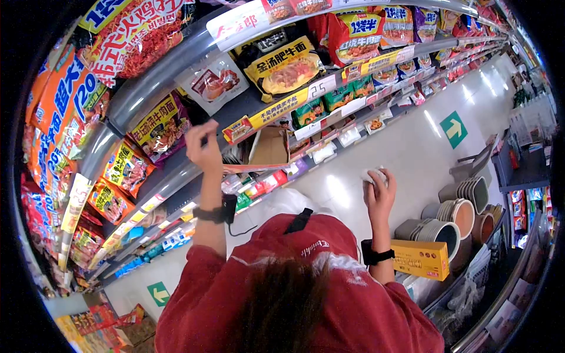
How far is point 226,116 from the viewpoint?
39.9cm

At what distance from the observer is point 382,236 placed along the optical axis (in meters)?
0.368

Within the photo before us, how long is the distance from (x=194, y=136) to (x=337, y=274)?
0.316 metres

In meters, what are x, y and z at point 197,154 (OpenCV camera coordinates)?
(-0.163, -0.037, 0.293)

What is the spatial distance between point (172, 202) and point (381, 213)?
2.485 feet

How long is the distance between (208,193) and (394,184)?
413 mm

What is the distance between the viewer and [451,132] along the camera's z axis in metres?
1.208

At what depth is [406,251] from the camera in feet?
2.672

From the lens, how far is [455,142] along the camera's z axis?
1.180 metres

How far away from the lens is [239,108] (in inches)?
15.65

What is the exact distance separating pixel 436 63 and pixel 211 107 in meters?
1.137

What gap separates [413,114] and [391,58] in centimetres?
107.4

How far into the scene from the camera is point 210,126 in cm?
29.2

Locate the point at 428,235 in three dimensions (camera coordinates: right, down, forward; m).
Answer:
(0.793, 0.341, 0.756)

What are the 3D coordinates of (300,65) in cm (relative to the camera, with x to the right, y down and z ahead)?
(2.5, -23.3, 33.4)

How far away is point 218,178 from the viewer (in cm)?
34.2

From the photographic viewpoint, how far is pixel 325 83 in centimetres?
38.7
